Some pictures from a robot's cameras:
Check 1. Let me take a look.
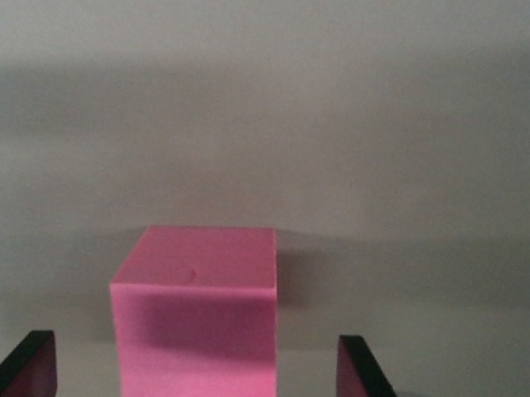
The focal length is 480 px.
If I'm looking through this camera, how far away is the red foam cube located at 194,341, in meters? 0.17 metres
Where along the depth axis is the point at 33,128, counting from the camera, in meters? 0.20 metres
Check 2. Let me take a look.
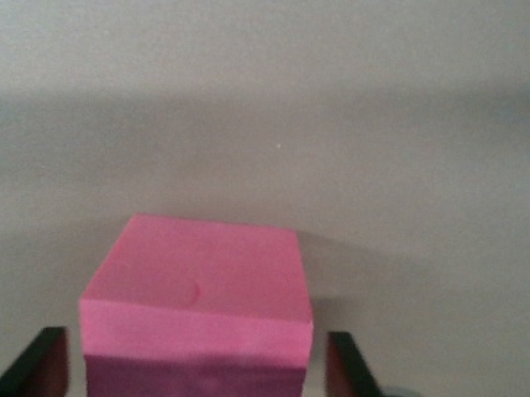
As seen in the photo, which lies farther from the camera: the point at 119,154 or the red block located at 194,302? the point at 119,154
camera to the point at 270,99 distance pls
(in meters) 0.16 metres
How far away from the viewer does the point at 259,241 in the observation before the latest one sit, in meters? 0.21 metres
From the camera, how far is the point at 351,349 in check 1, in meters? 0.14 metres
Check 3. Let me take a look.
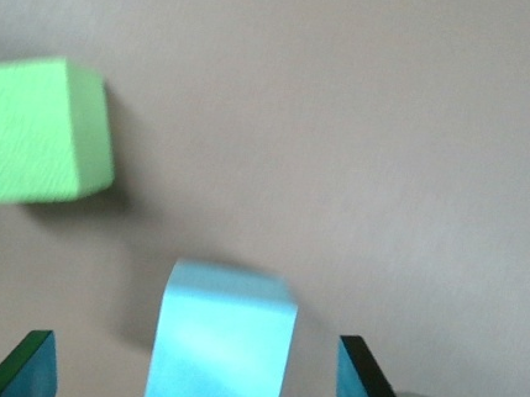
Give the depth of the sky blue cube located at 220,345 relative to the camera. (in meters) 0.22 metres
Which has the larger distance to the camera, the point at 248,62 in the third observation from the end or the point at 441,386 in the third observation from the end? the point at 441,386 in the third observation from the end
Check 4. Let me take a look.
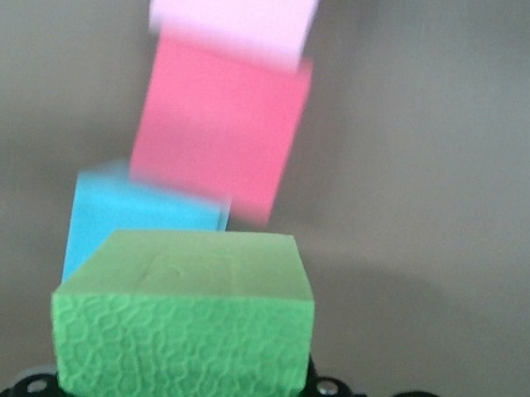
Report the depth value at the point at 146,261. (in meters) 0.13 metres
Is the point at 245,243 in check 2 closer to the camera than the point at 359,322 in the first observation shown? yes
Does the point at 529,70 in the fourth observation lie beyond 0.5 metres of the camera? no
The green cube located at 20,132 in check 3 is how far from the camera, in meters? 0.20 metres
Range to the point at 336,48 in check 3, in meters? 0.27 metres
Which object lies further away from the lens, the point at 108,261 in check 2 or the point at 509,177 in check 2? the point at 509,177 in check 2
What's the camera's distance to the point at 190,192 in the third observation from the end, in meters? 0.17 metres
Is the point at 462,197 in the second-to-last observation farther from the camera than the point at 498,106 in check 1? yes
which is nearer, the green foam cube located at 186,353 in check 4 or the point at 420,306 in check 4 the green foam cube located at 186,353 in check 4
